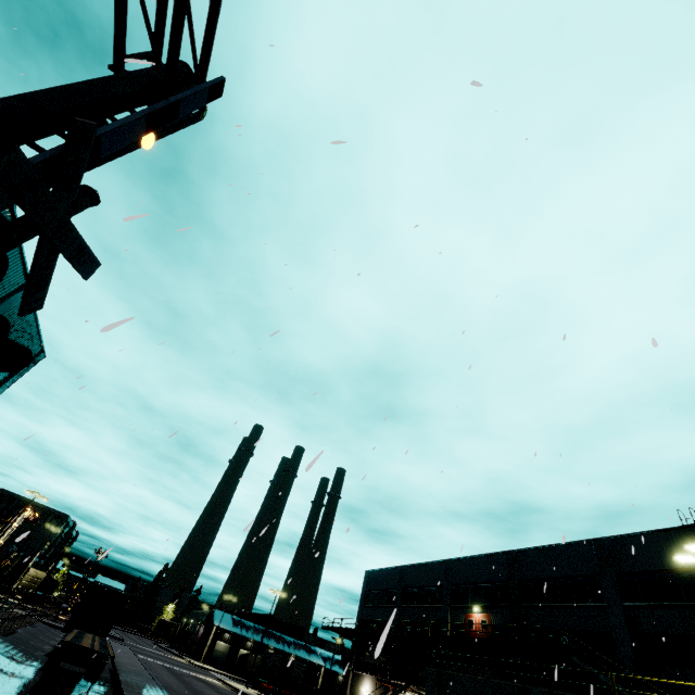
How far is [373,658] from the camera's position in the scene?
38.9 metres

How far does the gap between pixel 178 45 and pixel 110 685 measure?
29.2 meters

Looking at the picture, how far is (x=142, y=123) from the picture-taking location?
3.62 meters

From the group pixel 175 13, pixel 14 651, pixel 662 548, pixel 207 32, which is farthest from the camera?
pixel 662 548

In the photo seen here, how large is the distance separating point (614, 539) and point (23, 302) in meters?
34.4

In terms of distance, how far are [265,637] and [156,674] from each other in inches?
2010

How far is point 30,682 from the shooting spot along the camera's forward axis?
14.2 metres

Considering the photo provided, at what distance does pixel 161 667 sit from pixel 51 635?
36.6 feet

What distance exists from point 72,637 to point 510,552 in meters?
31.7

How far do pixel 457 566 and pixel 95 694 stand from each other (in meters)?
30.8

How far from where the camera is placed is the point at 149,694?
17250 mm

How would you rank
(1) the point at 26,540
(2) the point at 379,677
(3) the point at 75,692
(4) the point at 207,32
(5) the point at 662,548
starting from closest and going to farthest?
1. (4) the point at 207,32
2. (3) the point at 75,692
3. (5) the point at 662,548
4. (2) the point at 379,677
5. (1) the point at 26,540

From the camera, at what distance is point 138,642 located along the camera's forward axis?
65.3 metres

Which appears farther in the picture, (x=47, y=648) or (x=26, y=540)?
(x=26, y=540)

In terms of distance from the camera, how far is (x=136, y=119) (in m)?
3.50

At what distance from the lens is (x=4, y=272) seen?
2303 millimetres

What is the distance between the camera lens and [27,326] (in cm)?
2380

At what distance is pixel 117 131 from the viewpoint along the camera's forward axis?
336cm

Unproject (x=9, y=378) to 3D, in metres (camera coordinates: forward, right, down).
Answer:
(24.92, -24.26, 2.22)

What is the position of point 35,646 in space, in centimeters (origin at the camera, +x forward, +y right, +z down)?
(2288, -2055, 1969)

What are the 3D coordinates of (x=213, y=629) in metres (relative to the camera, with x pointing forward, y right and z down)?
(64.44, -24.87, 52.25)

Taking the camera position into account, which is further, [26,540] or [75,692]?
[26,540]
